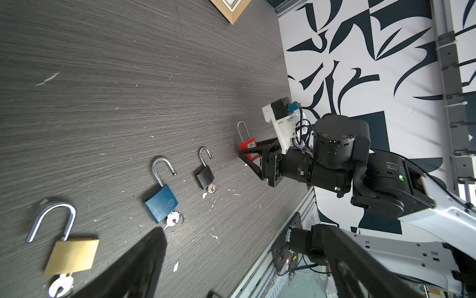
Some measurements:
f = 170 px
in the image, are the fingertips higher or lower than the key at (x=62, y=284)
higher

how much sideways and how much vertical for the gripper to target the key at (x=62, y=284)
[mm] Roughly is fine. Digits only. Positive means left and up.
[176, -100]

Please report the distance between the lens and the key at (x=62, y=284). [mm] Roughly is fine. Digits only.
162

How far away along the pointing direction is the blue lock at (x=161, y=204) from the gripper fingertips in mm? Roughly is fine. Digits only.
111

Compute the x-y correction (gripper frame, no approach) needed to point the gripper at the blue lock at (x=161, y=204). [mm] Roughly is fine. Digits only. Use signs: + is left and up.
[113, -88]

